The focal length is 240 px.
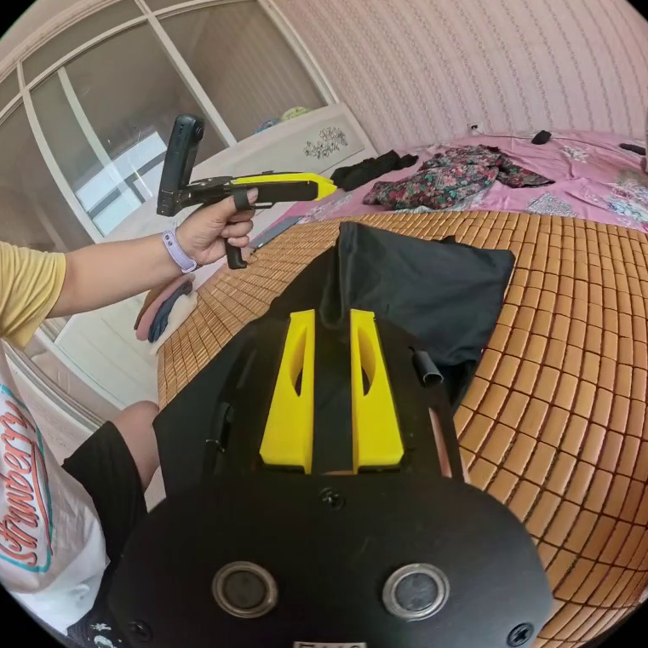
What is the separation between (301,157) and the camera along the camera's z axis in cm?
118.8

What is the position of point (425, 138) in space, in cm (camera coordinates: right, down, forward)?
(62.8, -115.5, 113.7)

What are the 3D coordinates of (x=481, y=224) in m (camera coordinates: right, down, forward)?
(0.302, -0.189, 0.374)

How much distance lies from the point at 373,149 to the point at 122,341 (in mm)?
2032

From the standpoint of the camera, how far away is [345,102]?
1.241m

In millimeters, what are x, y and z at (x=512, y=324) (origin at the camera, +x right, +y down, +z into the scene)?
(217, 2, 225)

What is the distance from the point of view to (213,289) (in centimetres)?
90.8

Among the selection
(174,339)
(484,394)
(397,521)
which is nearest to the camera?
(397,521)

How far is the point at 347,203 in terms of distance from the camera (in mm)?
865

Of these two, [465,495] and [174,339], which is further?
[174,339]

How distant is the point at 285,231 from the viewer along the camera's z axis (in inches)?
38.96

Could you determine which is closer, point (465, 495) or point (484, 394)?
point (465, 495)

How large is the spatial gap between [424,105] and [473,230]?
4.220 ft

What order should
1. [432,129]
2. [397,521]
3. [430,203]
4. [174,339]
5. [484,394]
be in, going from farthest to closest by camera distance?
[432,129] > [174,339] > [430,203] > [484,394] > [397,521]

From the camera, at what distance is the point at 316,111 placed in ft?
3.825

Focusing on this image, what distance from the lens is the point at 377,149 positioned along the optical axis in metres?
1.414

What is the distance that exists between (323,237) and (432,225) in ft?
1.120

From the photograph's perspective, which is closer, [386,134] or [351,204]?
[351,204]

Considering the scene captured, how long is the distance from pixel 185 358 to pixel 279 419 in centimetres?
62.6

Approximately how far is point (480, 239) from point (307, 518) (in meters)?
0.452

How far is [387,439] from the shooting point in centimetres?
6.2

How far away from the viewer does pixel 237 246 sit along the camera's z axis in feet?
0.961

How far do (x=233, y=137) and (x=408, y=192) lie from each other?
1.103 meters
